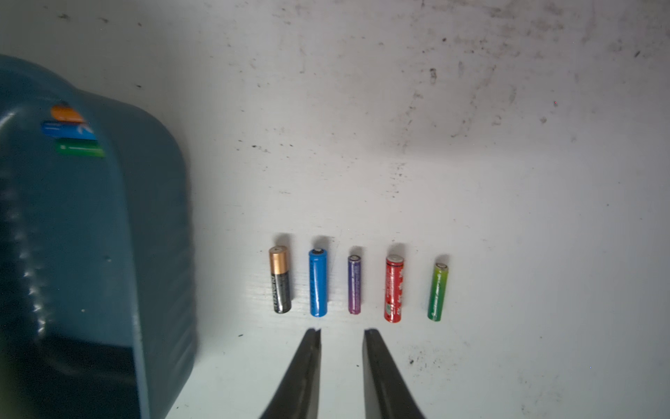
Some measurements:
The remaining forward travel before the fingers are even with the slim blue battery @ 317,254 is 3.1 inches.
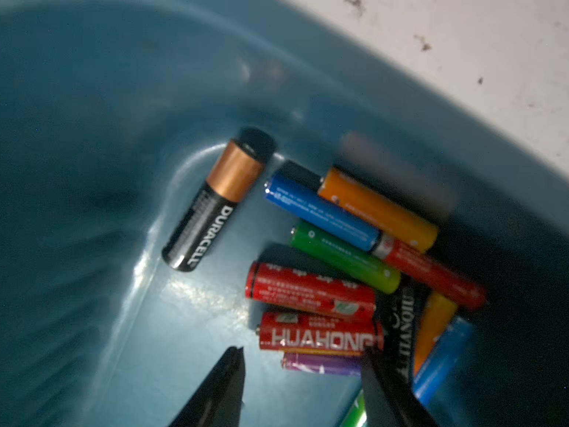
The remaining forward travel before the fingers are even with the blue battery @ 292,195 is 0.7 inches.
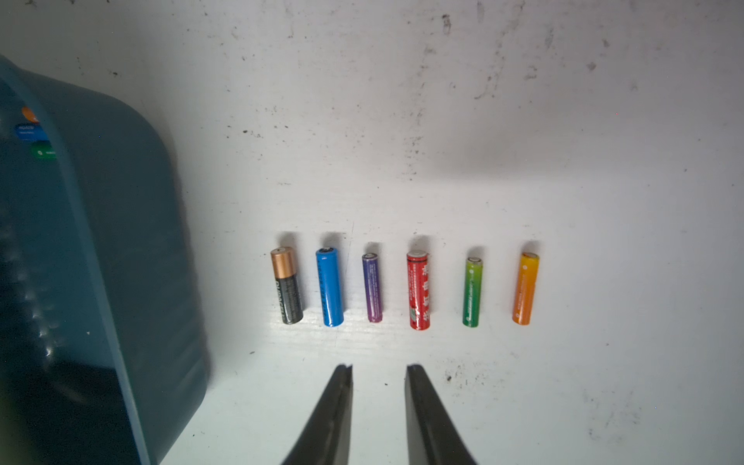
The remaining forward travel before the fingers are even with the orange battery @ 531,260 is 2.9 inches.
